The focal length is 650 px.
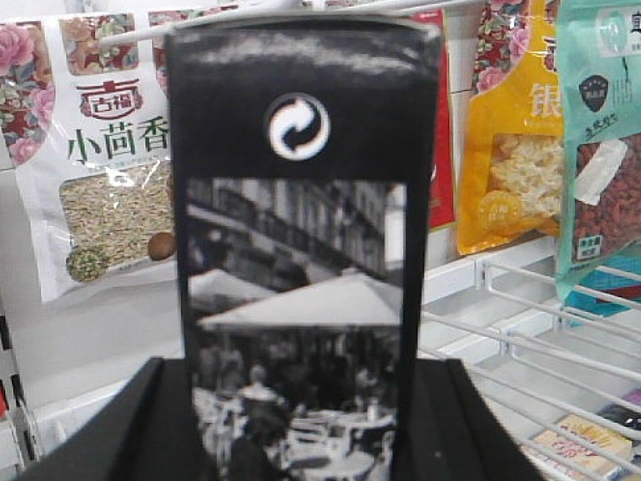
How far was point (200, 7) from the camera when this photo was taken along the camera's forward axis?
0.47m

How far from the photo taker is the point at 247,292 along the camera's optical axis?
0.08m

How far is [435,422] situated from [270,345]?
26 mm

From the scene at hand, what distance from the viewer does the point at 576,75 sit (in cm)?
35.9

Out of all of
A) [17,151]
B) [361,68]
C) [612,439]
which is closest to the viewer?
[361,68]

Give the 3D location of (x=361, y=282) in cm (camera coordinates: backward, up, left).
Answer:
(-8.0, -0.5, -0.5)

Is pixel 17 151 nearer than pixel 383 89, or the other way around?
pixel 383 89

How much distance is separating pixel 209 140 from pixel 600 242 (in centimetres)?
38.1

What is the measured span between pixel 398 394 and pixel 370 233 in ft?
0.07

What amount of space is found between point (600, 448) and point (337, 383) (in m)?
0.88

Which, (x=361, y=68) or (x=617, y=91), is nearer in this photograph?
(x=361, y=68)

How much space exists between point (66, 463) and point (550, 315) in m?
0.81

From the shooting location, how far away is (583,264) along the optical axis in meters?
0.41

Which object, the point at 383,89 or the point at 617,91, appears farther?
the point at 617,91

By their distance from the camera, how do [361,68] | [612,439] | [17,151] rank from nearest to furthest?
[361,68] → [17,151] → [612,439]

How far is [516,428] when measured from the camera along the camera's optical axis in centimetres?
86.4

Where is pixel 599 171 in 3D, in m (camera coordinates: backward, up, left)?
(-0.389, 0.041, -0.164)

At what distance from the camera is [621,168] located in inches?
15.50

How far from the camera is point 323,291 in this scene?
8.0cm

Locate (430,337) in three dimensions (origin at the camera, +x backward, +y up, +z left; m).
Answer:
(-0.730, -0.109, -0.122)

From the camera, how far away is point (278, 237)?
78 mm

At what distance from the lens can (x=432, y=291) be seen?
682mm

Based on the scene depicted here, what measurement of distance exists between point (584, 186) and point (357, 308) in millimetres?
345
